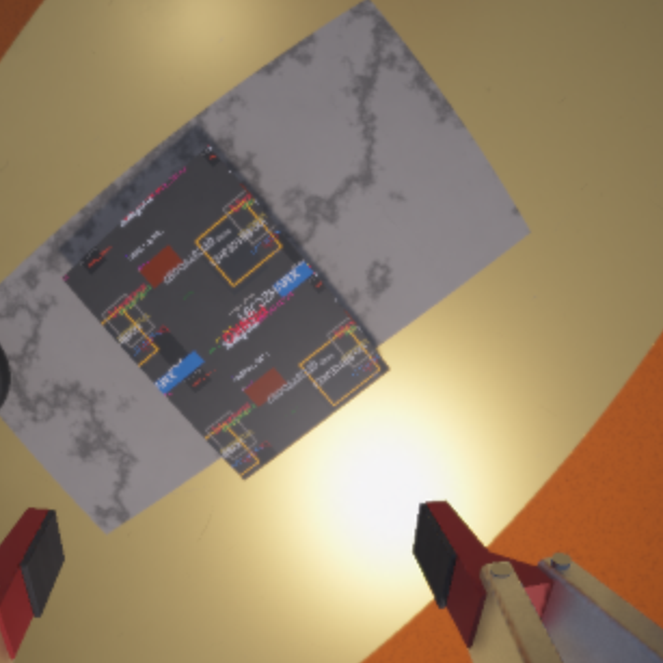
Please report the distance between the lens and the book at (225,316). Use centimeters.
Answer:
about 37.9 cm
How far into the scene is the point at (454,610), counting from the camera? Use centimeters.
Answer:
about 11.2 cm
How much distance lies between the point at (441,337) and the point at (582,122), point to point? Use centimeters.
Answer:
about 21.7 cm
For the log: distance between the point at (515,264) and the book at (225,316)? Use centimeters.
Answer:
about 23.0 cm
Estimate how far the point at (631,227) lies from the point at (454,610) in the physical scene. Use centimeters.
Answer:
about 42.9 cm
How far away does the point at (582,122) sit from the point where this was shot? Use centimeters.
Answer:
about 41.1 cm
How long would a straight line from the point at (400,320) to the point at (486,160) be? Use centimeters.
Answer:
about 14.2 cm
Estimate the camera's range to the point at (515,264). Use centimeters.
Answer:
about 42.9 cm
